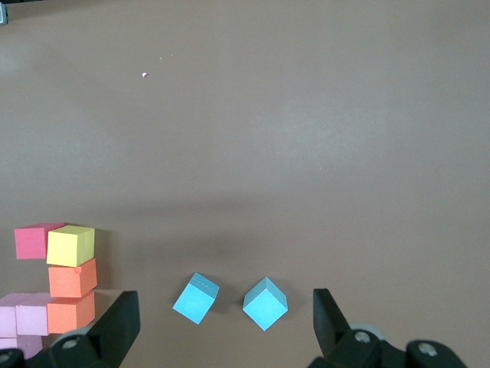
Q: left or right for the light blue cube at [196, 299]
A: Left, I think.
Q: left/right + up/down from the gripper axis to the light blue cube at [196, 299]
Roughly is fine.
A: It's 3 in to the left and 8 in down in the gripper's frame.
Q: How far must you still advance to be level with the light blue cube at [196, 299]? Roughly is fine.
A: 15 in more.
